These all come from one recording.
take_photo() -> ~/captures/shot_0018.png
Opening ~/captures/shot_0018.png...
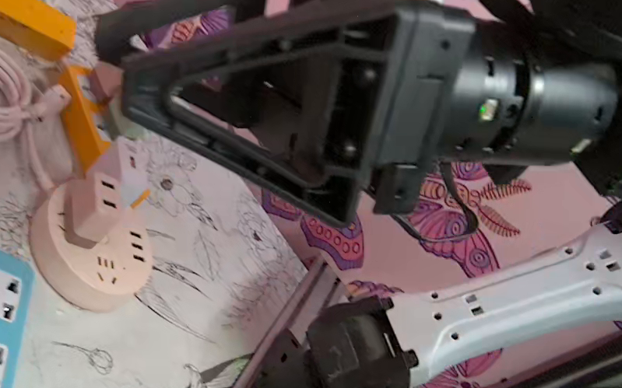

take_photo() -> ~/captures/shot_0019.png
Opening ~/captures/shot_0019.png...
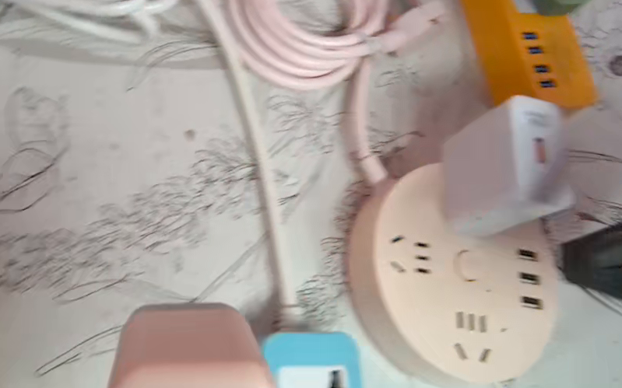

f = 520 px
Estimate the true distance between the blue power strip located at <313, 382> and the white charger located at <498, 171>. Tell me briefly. Approximately 125mm.
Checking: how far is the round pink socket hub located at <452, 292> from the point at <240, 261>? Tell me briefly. Just about 109mm.
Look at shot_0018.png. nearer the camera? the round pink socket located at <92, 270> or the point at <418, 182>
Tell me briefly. Looks like the point at <418, 182>.
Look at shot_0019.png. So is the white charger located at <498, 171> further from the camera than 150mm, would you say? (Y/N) Y
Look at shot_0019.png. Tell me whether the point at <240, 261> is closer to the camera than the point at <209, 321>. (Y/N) N
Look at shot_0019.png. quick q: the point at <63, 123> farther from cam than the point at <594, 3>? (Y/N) N
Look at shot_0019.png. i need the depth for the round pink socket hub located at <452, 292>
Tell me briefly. 289mm from the camera.
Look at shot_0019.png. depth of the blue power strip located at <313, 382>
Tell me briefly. Looks like 244mm.
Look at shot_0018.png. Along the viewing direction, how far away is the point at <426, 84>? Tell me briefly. About 183mm from the camera.
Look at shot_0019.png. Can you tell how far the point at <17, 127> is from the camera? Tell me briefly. About 241mm.
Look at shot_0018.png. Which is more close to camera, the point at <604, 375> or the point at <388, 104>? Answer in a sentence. The point at <388, 104> sits closer.
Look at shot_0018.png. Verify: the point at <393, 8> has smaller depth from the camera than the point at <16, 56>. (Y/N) Y
